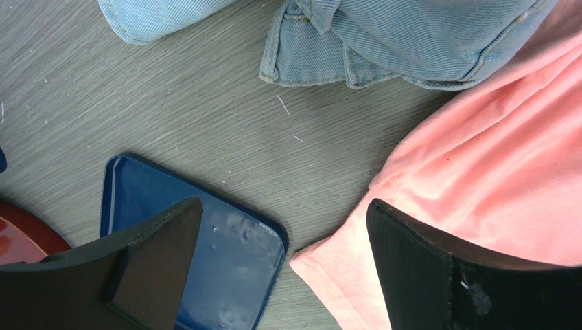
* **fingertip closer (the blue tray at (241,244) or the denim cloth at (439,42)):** The denim cloth
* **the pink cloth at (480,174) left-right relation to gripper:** Right
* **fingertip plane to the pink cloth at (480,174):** 3.1 cm
